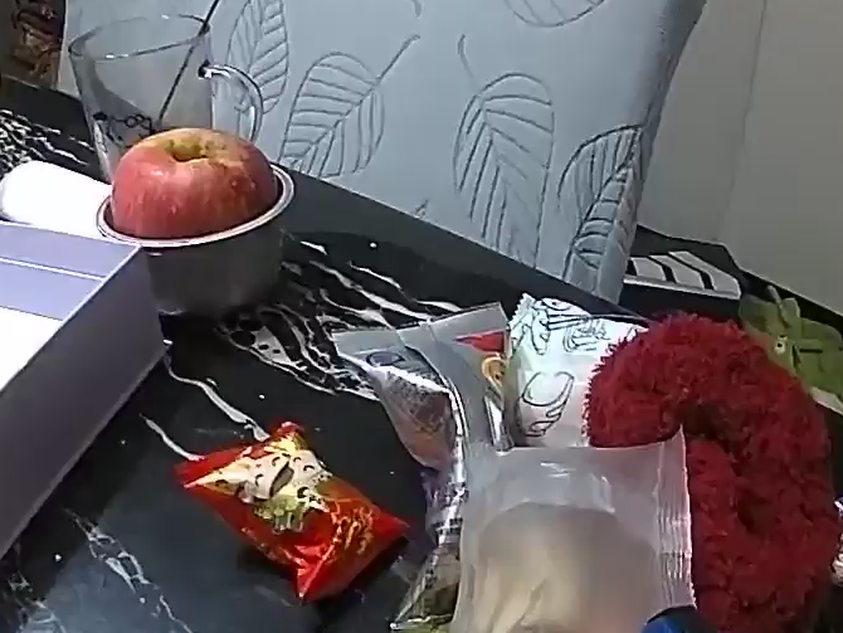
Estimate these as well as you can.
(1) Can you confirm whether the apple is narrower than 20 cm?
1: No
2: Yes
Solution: 2: Yes
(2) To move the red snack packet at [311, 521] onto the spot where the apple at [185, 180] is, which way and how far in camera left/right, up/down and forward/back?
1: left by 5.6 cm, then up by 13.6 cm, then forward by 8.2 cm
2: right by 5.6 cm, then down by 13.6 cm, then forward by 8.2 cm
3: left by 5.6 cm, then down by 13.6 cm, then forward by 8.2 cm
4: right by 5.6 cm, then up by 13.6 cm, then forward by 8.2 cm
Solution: 1: left by 5.6 cm, then up by 13.6 cm, then forward by 8.2 cm
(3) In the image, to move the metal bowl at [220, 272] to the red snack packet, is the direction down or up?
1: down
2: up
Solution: 1: down
